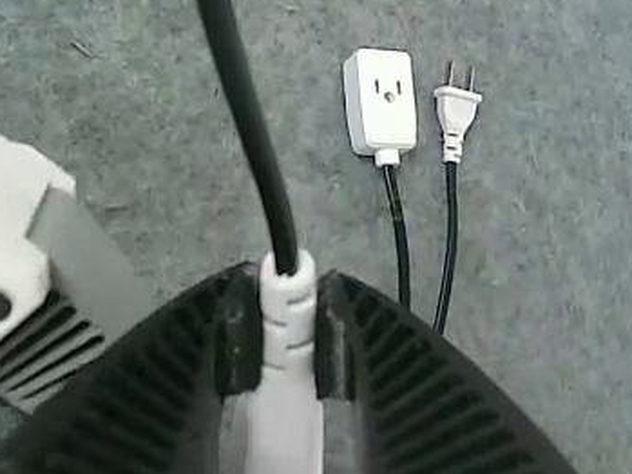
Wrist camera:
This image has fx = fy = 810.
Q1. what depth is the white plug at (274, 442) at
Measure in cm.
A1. Roughly 13.4cm.

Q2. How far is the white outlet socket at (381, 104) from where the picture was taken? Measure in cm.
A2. 38.4cm, roughly.

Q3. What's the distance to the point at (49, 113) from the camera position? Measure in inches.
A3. Maybe 13.5in.

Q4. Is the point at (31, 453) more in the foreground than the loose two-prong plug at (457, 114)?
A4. Yes.

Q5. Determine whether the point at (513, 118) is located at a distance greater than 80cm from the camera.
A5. No.

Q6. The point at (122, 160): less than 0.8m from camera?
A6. Yes.

